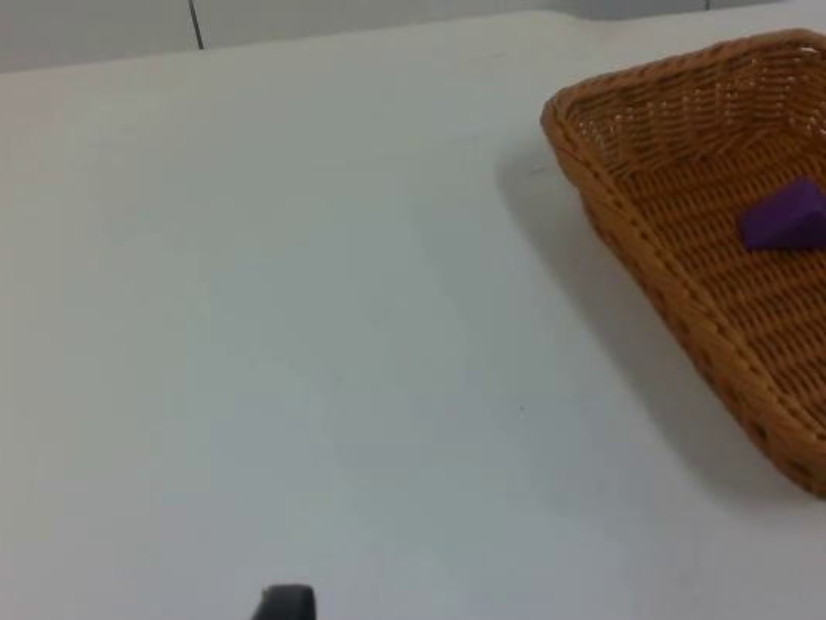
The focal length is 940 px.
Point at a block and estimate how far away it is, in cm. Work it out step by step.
Location: (786, 220)
Endpoints: (782, 188), (782, 250)
Size in pixels = 250 - 188 = 62 px
Physical size ≈ 3.5 cm
Depth = focal length × physical size / size in pixels = 940 × 3.5 / 62 = 53.1 cm
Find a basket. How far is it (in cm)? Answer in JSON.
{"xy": [640, 233], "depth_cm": 48.6}
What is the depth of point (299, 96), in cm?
69.3
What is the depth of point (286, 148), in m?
0.65
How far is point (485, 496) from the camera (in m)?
0.45
